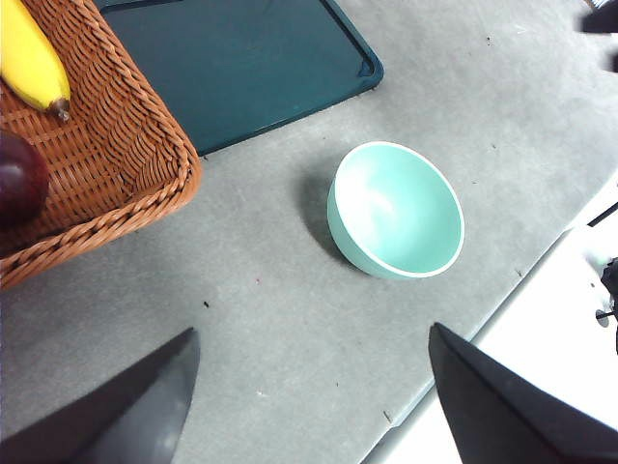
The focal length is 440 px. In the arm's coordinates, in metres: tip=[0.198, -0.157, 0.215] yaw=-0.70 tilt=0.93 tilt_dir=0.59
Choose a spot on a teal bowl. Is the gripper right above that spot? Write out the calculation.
Teal bowl: pixel (396, 217)
Spot straight below the gripper: (211, 423)
Gap right in the image ≈ 0.153 m
Gap up in the image ≈ 0.185 m
Image right, in the arm's axes = (cos(yaw), sin(yaw)) = (cos(-0.70), sin(-0.70)) = (0.765, -0.644)
Image up, in the arm's axes = (-sin(yaw), cos(yaw)) = (0.644, 0.765)
Move = gap right × image right + gap up × image up = 0.153 × (0.765, -0.644) + 0.185 × (0.644, 0.765) = (0.236, 0.043) m
Target = tip + move = (0.198, -0.157) + (0.236, 0.043) = (0.434, -0.114) m
Distance to move = √(0.236² + 0.043²) = 0.240 m
Lined up (within 0.02 m)? 0.240 ≥ 0.02, so no
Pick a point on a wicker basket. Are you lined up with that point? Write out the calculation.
Wicker basket: pixel (123, 163)
Spot straight below the gripper: (211, 423)
Gap right in the image ≈ -0.085 m
Gap up in the image ≈ 0.163 m
Image right, in the arm's axes = (cos(yaw), sin(yaw)) = (cos(-0.70), sin(-0.70)) = (0.765, -0.644)
Image up, in the arm's axes = (-sin(yaw), cos(yaw)) = (0.644, 0.765)
Move = gap right × image right + gap up × image up = -0.085 × (0.765, -0.644) + 0.163 × (0.644, 0.765) = (0.040, 0.179) m
Target = tip + move = (0.198, -0.157) + (0.040, 0.179) = (0.238, 0.022) m
Distance to move = √(0.040² + 0.179²) = 0.183 m
Lined up (within 0.02 m)? 0.183 ≥ 0.02, so no
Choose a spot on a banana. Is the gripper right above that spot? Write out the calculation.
Banana: pixel (33, 72)
Spot straight below the gripper: (211, 423)
Gap right in the image ≈ -0.143 m
Gap up in the image ≈ 0.192 m
Image right, in the arm's axes = (cos(yaw), sin(yaw)) = (cos(-0.70), sin(-0.70)) = (0.765, -0.644)
Image up, in the arm's axes = (-sin(yaw), cos(yaw)) = (0.644, 0.765)
Move = gap right × image right + gap up × image up = -0.143 × (0.765, -0.644) + 0.192 × (0.644, 0.765) = (0.014, 0.239) m
Target = tip + move = (0.198, -0.157) + (0.014, 0.239) = (0.212, 0.082) m
Distance to move = √(0.014² + 0.239²) = 0.239 m
Lined up (within 0.02 m)? 0.239 ≥ 0.02, so no
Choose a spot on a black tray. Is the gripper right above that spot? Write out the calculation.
Black tray: pixel (238, 68)
Spot straight below the gripper: (211, 423)
Gap right in the image ≈ -0.012 m (measured in the arm's xy plane; from this camera angle, the point appears right of the landing spot)
Gap up in the image ≈ 0.300 m
Image right, in the arm's axes = (cos(yaw), sin(yaw)) = (cos(-0.70), sin(-0.70)) = (0.765, -0.644)
Image up, in the arm's axes = (-sin(yaw), cos(yaw)) = (0.644, 0.765)
Move = gap right × image right + gap up × image up = -0.012 × (0.765, -0.644) + 0.300 × (0.644, 0.765) = (0.184, 0.237) m
Target = tip + move = (0.198, -0.157) + (0.184, 0.237) = (0.382, 0.080) m
Distance to move = √(0.184² + 0.237²) = 0.300 m
Lined up (within 0.02 m)? 0.300 ≥ 0.02, so no
